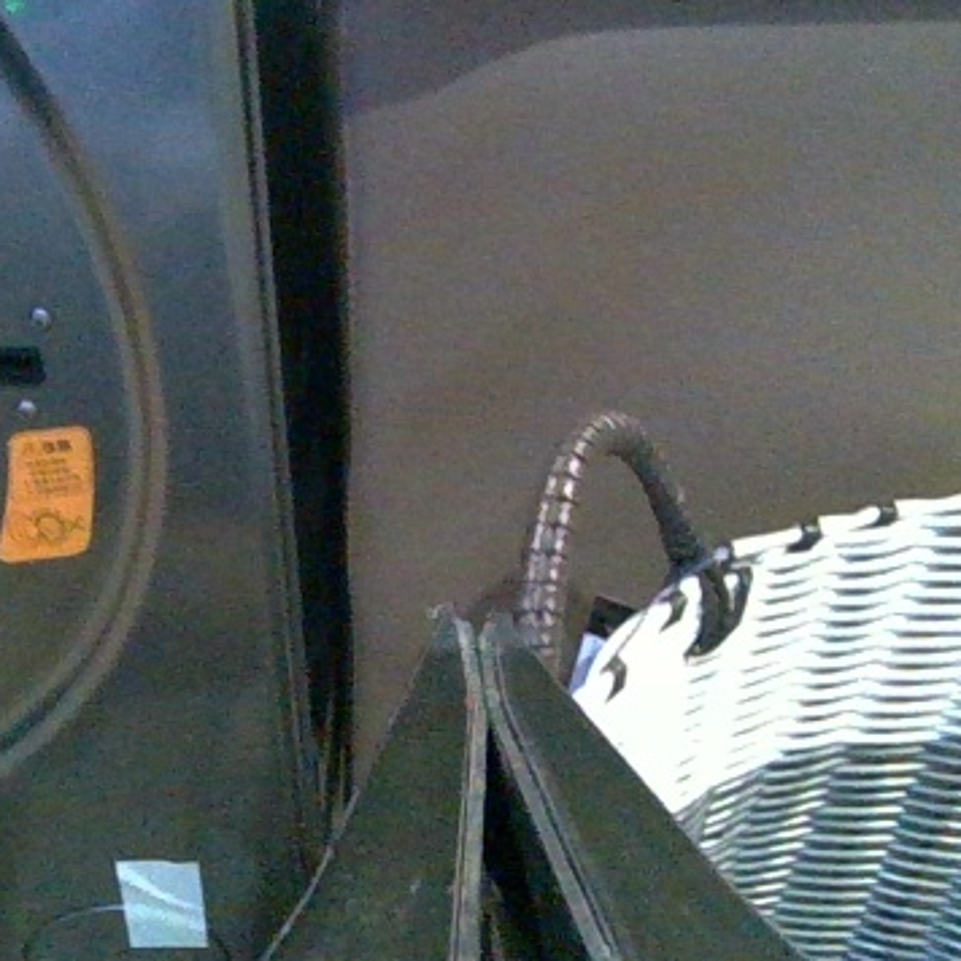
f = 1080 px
Question: Planning a pinch grasp: is the orange-yellow warning sticker narrower than the 0.5 inches finger gap? Answer yes or no.
Answer: No

Question: Which is the far one, the dark looped handle or the woven basket?
Answer: The woven basket

Question: Work out how far the orange-yellow warning sticker at pixel (47, 519) is from the woven basket at pixel (935, 730). A rough figure will do. Write numbers in words.
Answer: Fourteen inches

